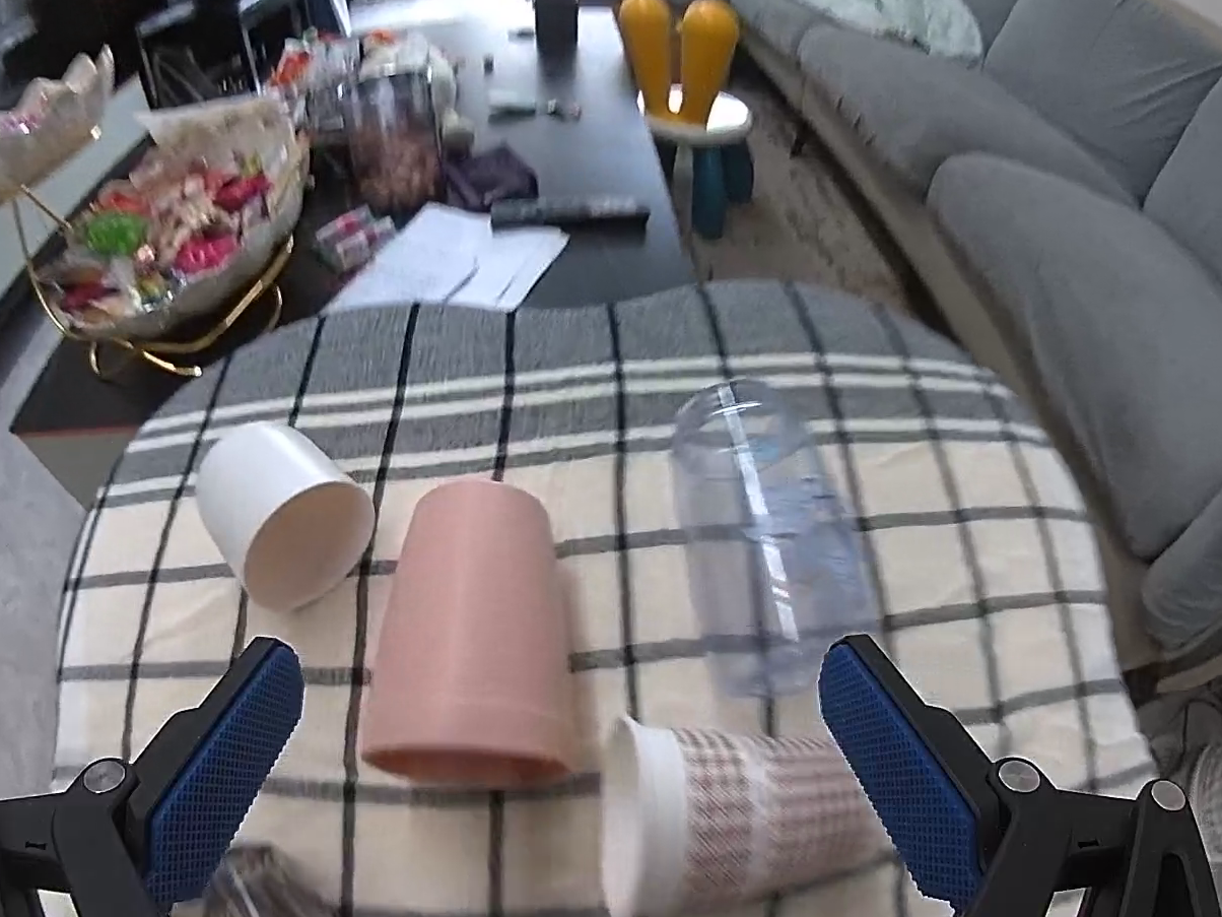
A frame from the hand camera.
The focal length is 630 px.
Input: Which direction, right or left in the image, do you nudge the pink cup seen at (469,698) to move it nearer the paper cup seen at (283,515)?
Output: left
Input: If you sort the pink cup seen at (469,698) and the paper cup seen at (283,515) by negative x ascending, which is at index 0, the paper cup seen at (283,515) or the pink cup seen at (469,698)?
Output: the pink cup
Input: If you convert top-origin pixel y to y-up coordinates using y' = height - y, which has the smaller y', the pink cup seen at (469,698) or the paper cup seen at (283,515)?
Output: the pink cup
